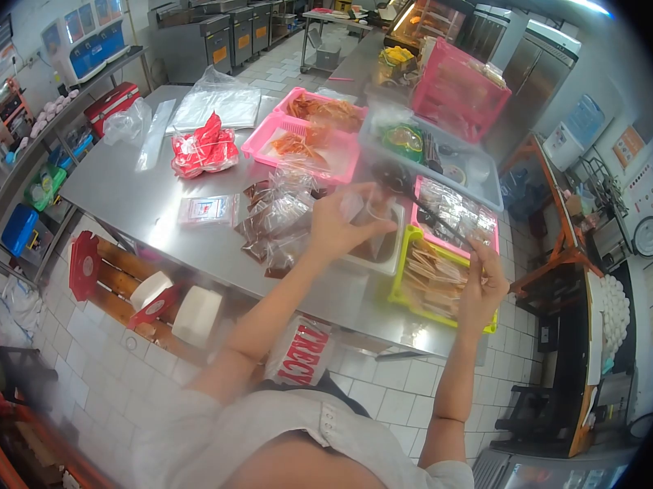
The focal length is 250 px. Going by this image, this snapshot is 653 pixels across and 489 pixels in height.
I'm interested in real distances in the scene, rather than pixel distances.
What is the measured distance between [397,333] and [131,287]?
0.959 metres

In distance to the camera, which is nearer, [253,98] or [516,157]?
[253,98]

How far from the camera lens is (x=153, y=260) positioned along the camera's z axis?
0.926 meters

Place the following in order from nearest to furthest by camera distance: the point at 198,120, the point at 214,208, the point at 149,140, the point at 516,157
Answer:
the point at 214,208
the point at 149,140
the point at 198,120
the point at 516,157

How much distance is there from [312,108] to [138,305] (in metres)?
0.922

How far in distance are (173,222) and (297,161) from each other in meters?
0.342

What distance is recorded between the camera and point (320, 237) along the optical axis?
0.312m

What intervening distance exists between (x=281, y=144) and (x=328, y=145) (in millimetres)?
138

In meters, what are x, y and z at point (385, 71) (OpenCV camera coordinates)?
(0.327, -0.908, 1.070)

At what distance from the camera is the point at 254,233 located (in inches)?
21.52

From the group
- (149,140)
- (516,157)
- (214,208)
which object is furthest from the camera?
(516,157)

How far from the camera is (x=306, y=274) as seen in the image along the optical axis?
1.077 feet

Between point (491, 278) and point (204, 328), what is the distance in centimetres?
82.4

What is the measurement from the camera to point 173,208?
21.45 inches

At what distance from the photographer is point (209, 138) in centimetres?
58.7

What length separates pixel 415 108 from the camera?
780 mm

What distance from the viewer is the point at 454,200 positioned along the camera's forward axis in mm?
645

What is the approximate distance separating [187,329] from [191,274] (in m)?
0.239

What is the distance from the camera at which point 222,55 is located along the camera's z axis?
1619 mm

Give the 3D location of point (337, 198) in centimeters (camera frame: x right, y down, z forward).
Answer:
(1.4, -5.7, 30.7)

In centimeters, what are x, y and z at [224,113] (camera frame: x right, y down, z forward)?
(-34.5, -46.2, 74.1)

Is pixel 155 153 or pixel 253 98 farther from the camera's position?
pixel 253 98

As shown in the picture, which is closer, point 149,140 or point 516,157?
point 149,140
